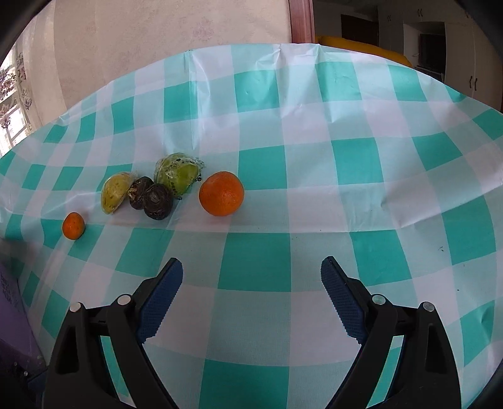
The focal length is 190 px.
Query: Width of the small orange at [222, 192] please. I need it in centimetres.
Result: 4.4cm
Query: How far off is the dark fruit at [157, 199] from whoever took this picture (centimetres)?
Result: 19.5cm
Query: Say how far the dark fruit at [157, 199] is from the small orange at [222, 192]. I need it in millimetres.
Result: 79mm
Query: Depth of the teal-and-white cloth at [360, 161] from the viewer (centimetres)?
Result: 19.4cm
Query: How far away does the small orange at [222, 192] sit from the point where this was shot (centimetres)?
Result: 17.7cm
